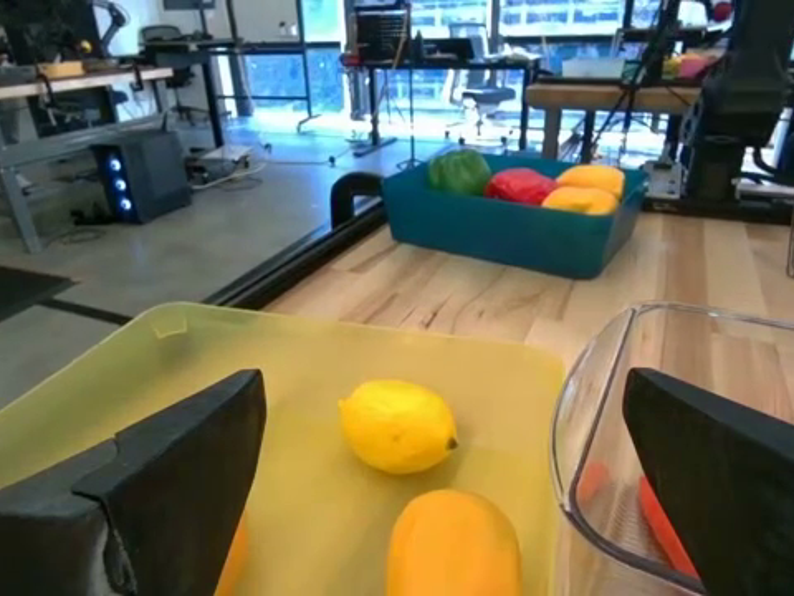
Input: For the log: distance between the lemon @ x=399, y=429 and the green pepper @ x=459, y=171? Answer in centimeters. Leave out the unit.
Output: 40.2
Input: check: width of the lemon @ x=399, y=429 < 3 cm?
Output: no
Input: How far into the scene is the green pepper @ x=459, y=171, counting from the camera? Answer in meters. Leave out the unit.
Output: 0.606
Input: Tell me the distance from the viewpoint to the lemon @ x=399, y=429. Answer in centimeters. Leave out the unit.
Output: 27.3
